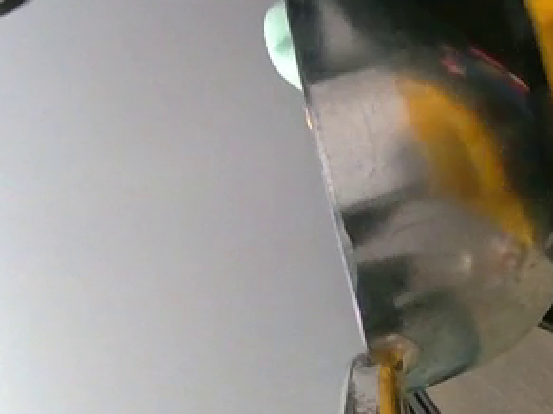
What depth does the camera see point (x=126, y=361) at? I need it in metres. 0.638 metres.
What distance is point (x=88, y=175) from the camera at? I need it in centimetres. 58.7 centimetres.
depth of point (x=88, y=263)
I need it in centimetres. 60.7 centimetres.
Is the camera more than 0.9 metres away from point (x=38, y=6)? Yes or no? No.
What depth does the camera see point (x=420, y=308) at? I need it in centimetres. 10.0 centimetres.
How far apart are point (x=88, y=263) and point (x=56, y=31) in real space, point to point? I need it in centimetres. 18.0 centimetres.
